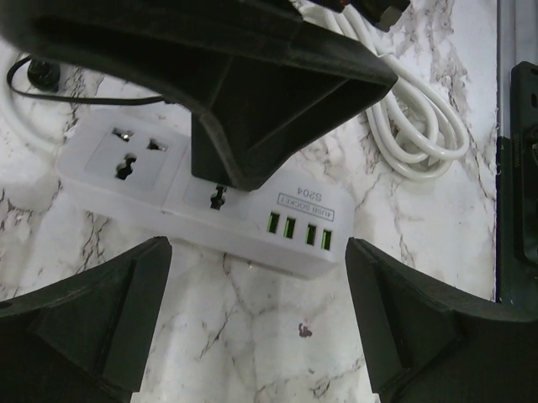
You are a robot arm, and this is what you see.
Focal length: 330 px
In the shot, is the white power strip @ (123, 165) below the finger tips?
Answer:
no
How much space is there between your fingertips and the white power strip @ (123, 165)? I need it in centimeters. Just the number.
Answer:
8.3
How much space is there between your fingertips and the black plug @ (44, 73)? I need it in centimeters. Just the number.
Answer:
16.8
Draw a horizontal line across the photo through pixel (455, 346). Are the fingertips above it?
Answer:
yes
